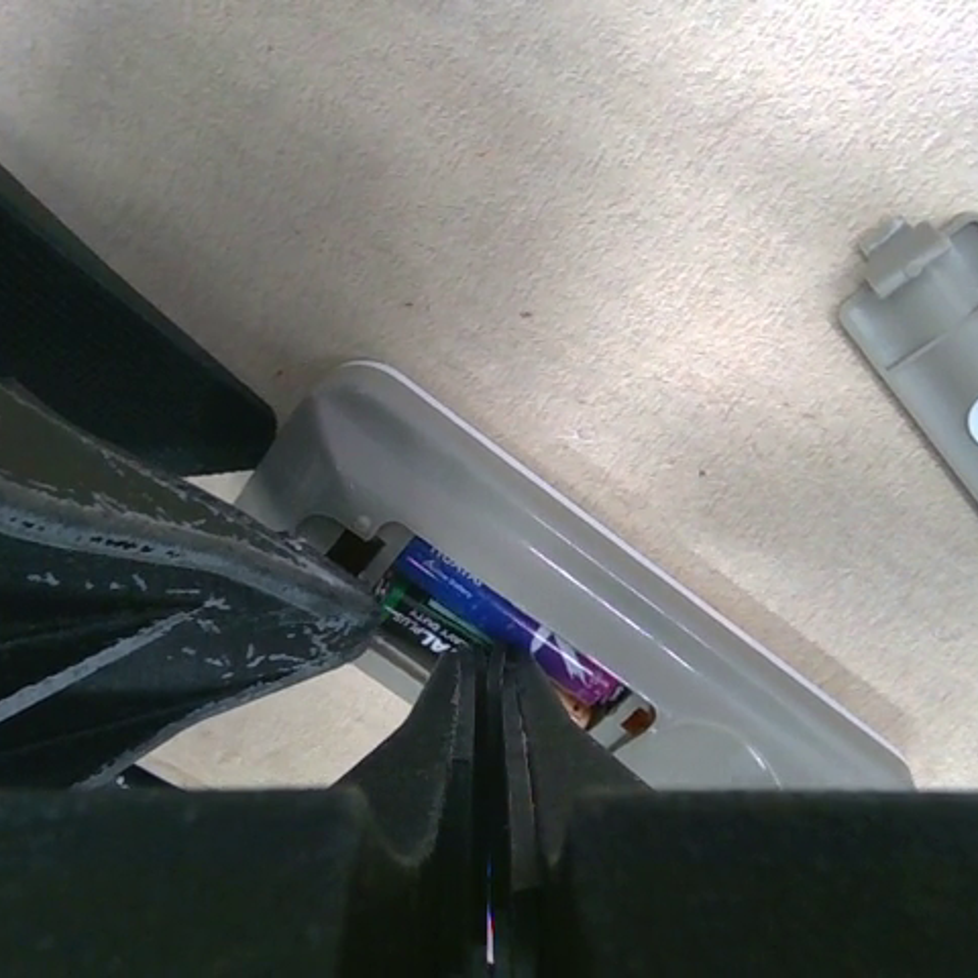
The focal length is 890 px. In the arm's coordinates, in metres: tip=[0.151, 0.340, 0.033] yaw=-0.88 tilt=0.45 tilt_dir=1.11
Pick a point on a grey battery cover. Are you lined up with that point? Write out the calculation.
Grey battery cover: pixel (958, 335)
Going straight down, the gripper lands at: (515, 592)
Error right in the image ≈ 0.069 m
Error up in the image ≈ 0.053 m
Image right, in the arm's axes = (cos(yaw), sin(yaw)) = (cos(-0.88), sin(-0.88)) = (0.637, -0.771)
Image up, in the arm's axes = (-sin(yaw), cos(yaw)) = (0.771, 0.637)
Move = error right * image right + error up * image up = 0.069 * (0.637, -0.771) + 0.053 * (0.771, 0.637) = (0.085, -0.019) m
New position = tip + move = (0.151, 0.340) + (0.085, -0.019) = (0.236, 0.321) m
Distance to move = sqrt(0.085^2 + (-0.019)^2) = 0.087 m
Lined up (within 0.02 m)? 0.087 >= 0.02, so no
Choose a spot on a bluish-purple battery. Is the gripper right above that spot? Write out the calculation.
Bluish-purple battery: pixel (430, 569)
Going straight down, the gripper lands at: (515, 592)
Error right in the image ≈ -0.011 m
Error up in the image ≈ 0.015 m
Image right, in the arm's axes = (cos(yaw), sin(yaw)) = (cos(-0.88), sin(-0.88)) = (0.637, -0.771)
Image up, in the arm's axes = (-sin(yaw), cos(yaw)) = (0.771, 0.637)
Move = error right * image right + error up * image up = -0.011 * (0.637, -0.771) + 0.015 * (0.771, 0.637) = (0.005, 0.018) m
New position = tip + move = (0.151, 0.340) + (0.005, 0.018) = (0.156, 0.358) m
Distance to move = sqrt(0.005^2 + 0.018^2) = 0.019 m
Lined up (within 0.02 m)? 0.019 < 0.02, so yes
